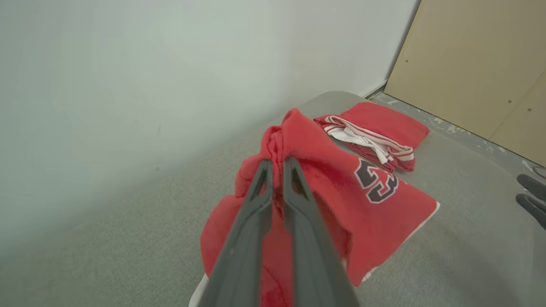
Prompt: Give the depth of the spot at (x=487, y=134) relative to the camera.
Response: 109.8 cm

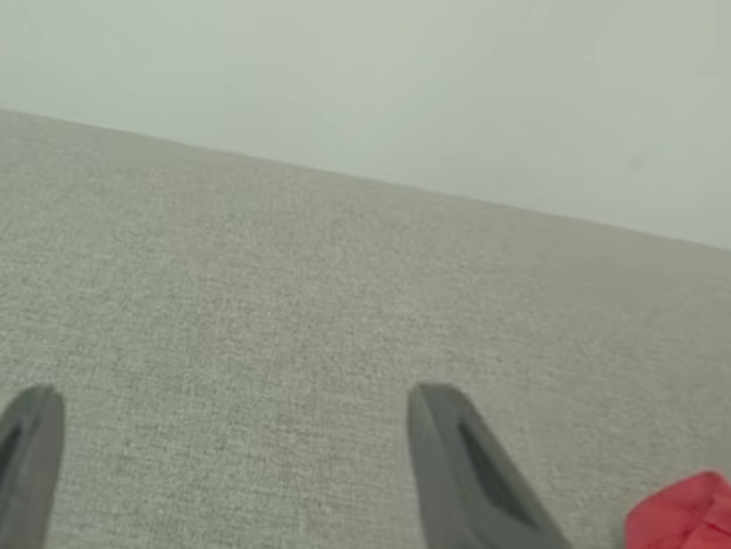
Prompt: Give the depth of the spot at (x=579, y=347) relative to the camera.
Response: 35.5 cm

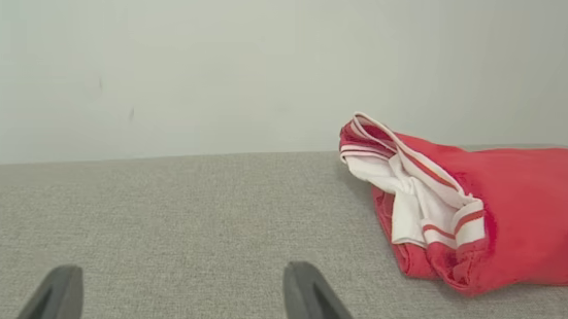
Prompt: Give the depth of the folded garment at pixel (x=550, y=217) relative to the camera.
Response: 28.5 cm

